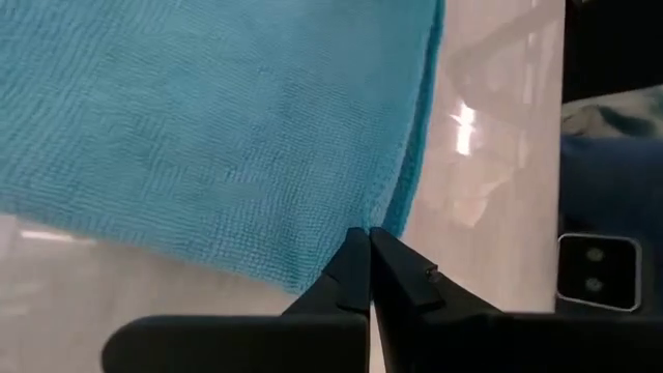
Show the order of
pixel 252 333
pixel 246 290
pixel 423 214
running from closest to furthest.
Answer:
pixel 252 333, pixel 246 290, pixel 423 214

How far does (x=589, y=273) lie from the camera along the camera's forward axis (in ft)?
0.698

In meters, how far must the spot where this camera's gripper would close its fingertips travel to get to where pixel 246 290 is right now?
0.054

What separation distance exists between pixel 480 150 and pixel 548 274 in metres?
0.099

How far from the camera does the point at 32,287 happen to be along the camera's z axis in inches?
3.97

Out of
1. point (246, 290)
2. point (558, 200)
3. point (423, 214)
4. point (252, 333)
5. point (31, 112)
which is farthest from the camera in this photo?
point (558, 200)

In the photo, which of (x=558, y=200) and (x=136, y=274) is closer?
(x=136, y=274)

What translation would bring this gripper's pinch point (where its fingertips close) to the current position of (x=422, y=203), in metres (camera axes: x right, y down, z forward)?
(0.036, -0.012, 0.067)

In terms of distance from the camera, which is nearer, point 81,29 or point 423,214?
point 81,29

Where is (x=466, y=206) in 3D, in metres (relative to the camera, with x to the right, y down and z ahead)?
(0.076, 0.010, 0.193)

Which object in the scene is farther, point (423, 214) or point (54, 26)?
point (423, 214)

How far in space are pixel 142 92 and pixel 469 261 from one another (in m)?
0.178

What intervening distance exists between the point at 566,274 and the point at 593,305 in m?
0.023

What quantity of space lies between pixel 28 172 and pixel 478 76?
0.222 meters

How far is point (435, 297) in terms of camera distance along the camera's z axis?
0.205 ft

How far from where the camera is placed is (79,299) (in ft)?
0.348

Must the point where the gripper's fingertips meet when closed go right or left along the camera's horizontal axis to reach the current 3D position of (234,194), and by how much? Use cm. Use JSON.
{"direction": "left", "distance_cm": 4.7}

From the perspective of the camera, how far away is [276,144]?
5.24 inches

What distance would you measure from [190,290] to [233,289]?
16 mm

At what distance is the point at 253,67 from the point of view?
13.3 cm

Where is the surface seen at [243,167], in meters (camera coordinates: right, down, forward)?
(-0.034, -0.008, 0.127)

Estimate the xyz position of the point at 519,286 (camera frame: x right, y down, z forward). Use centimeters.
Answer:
(11.6, 6.1, 20.8)

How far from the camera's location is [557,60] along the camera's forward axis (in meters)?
0.258

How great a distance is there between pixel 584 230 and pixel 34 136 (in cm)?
29.3

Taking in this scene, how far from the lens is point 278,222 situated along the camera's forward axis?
0.417ft

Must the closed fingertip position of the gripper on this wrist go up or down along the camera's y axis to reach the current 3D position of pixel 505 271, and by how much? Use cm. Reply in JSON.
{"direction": "down", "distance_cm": 3.1}

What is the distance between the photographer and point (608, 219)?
223 mm
